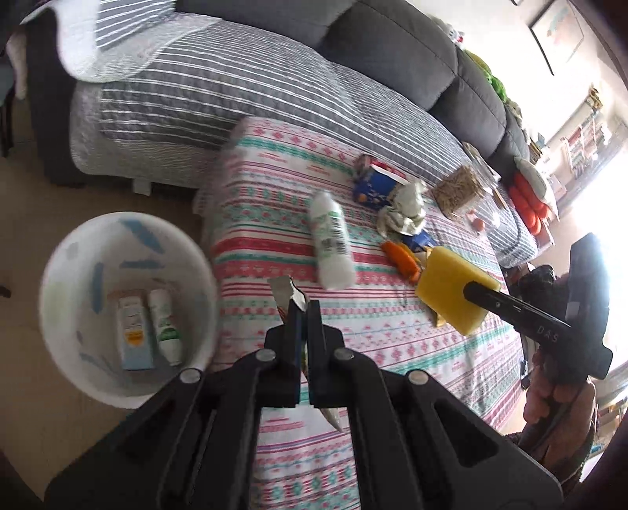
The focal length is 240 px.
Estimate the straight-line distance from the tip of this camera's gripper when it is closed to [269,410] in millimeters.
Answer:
108

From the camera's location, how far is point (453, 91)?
30.69 inches

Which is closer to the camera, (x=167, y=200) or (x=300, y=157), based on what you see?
(x=300, y=157)

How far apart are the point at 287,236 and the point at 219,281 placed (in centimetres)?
8.6

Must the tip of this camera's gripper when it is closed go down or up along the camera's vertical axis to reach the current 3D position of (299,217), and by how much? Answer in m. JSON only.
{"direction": "up", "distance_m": 0.069}

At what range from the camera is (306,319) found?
0.106 meters

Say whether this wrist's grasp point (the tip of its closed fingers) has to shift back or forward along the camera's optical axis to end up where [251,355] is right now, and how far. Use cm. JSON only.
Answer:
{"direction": "back", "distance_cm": 5.3}

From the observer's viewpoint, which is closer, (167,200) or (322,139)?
(322,139)

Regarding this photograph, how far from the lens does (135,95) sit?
0.868ft

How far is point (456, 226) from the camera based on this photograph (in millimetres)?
494

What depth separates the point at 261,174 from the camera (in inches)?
11.28

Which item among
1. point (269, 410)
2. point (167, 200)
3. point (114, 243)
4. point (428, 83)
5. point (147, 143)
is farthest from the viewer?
point (428, 83)

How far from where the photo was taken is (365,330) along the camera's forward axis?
0.244m

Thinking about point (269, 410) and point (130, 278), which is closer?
point (269, 410)

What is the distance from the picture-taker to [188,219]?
561 millimetres

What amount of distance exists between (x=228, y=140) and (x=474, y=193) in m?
0.495

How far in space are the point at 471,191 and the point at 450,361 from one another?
35.5 cm

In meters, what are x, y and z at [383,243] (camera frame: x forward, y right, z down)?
(0.323, 0.110, -0.004)

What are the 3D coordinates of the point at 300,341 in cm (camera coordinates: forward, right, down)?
(9.0, -0.1, 3.7)

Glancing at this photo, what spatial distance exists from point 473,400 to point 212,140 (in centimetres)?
63.0

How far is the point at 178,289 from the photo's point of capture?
29.7cm

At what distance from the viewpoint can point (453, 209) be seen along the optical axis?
0.468 meters

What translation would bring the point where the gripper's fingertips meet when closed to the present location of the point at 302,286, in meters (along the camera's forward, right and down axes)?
(0.106, -0.001, 0.005)

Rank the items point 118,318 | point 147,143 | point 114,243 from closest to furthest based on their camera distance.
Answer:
point 114,243, point 118,318, point 147,143

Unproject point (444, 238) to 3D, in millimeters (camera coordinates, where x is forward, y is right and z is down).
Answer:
(424, 279, -17)

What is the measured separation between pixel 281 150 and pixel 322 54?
642 millimetres

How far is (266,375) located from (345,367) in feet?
0.088
